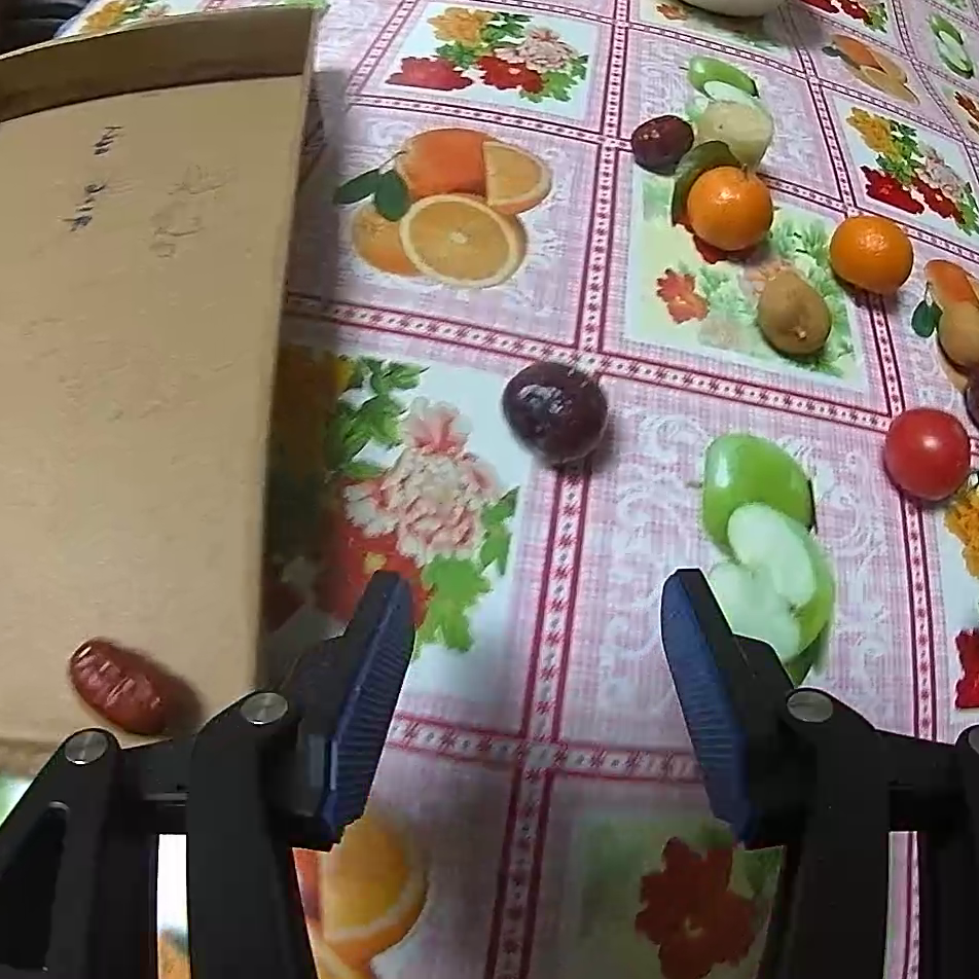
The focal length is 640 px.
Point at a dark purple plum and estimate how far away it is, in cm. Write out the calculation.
Position in the image: (553, 403)
Edge pixels: (519, 372), (595, 448)
Size in pixels = √((595 - 519)² + (448 - 372)²) = 107 px
Actual size ≈ 3.0 cm
Distance = focal length · actual size / size in pixels = 640 · 3.0 / 107 = 17.9 cm
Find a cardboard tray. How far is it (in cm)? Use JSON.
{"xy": [33, 375], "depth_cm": 16.5}
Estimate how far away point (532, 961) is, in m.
0.114
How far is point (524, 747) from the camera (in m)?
0.147
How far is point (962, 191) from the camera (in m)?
0.306
